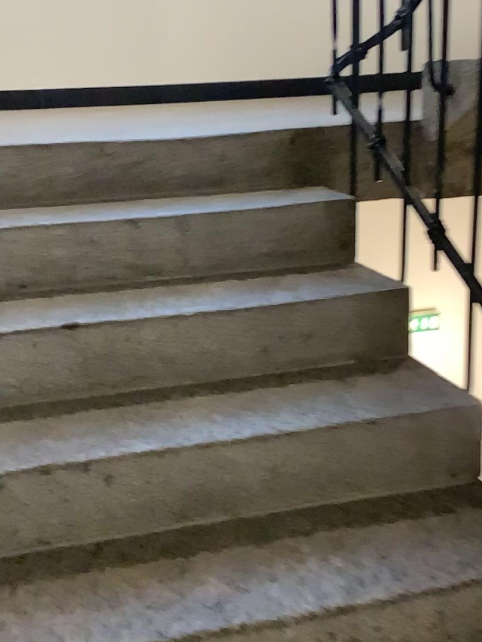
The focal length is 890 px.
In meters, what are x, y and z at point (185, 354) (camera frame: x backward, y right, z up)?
(-1.78, -0.11, -0.07)

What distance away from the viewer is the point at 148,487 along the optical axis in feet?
4.92

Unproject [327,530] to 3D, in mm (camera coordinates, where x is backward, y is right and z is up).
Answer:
(-1510, 147, -353)

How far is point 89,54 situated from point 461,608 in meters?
3.53

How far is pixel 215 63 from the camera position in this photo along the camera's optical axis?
4398 millimetres

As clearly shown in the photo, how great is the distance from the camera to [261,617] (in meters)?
1.28

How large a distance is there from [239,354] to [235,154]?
70cm

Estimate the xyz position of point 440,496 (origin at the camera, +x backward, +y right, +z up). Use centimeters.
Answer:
(-162, 36, -32)

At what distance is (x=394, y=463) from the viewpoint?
161cm

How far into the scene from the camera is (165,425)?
157 cm

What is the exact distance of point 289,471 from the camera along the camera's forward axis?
1568 millimetres

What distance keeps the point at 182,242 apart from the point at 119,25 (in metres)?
2.60

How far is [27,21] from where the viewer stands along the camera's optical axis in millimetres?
4148

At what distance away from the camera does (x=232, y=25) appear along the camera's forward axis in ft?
14.4

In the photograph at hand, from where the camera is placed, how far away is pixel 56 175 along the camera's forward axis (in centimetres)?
218

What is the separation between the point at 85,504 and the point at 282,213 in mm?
897
